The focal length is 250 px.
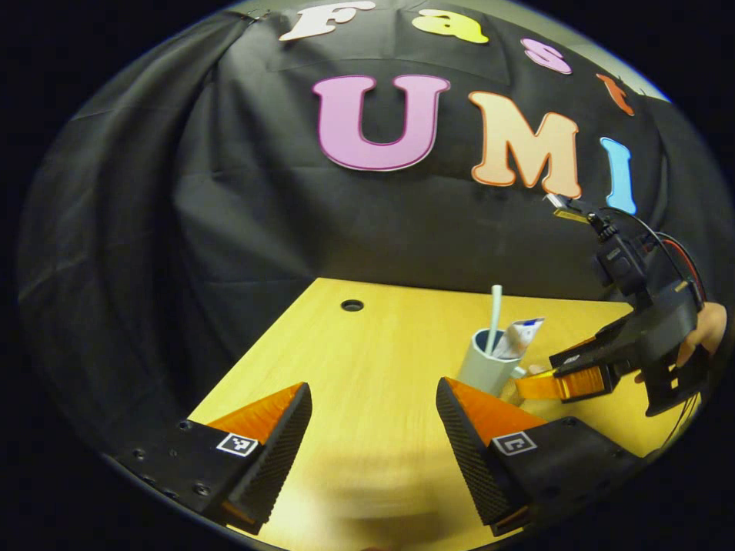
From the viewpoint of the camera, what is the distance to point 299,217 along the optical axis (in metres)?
0.686

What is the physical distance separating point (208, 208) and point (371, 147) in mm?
573

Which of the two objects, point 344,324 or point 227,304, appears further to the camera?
point 227,304

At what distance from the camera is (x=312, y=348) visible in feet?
1.485

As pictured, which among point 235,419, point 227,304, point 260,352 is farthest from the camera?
point 227,304

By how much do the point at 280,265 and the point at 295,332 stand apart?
0.347m

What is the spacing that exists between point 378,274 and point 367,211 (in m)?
0.223

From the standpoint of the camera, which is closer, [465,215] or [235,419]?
[235,419]

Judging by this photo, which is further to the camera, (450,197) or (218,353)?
(218,353)

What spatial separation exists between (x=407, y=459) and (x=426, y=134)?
0.758 meters

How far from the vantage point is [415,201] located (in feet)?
2.053

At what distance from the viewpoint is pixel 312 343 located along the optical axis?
1.535ft

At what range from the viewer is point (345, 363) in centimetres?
41.9

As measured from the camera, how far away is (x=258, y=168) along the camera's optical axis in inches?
24.51

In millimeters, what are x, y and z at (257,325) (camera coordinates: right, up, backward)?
(-449, -227, -914)

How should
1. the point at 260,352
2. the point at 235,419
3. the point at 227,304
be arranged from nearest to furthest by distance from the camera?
the point at 235,419
the point at 260,352
the point at 227,304

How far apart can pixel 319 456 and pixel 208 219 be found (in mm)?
829

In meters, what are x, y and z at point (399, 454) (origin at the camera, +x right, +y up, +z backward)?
(0.038, -0.263, -0.238)

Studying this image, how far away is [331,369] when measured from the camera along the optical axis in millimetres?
399

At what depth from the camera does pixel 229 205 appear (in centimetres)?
67.7

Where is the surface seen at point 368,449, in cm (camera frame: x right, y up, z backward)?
(-0.1, -25.7, -24.7)

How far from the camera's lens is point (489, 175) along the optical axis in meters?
0.570

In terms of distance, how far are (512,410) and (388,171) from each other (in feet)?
2.098
